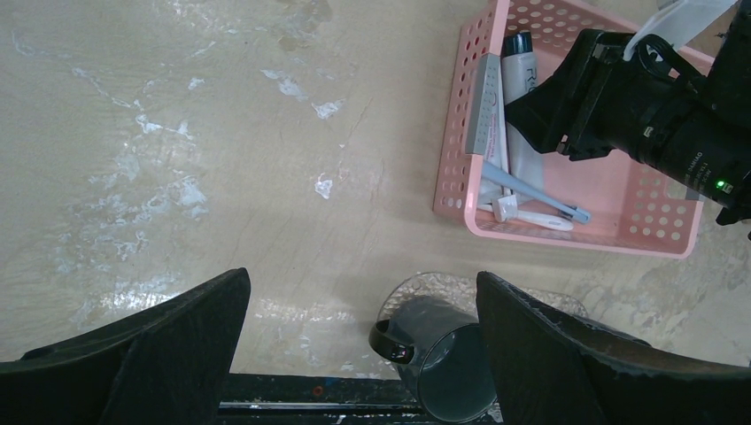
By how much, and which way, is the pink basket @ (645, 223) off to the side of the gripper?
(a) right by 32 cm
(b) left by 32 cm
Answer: a
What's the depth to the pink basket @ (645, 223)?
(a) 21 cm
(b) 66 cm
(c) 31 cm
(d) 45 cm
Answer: d
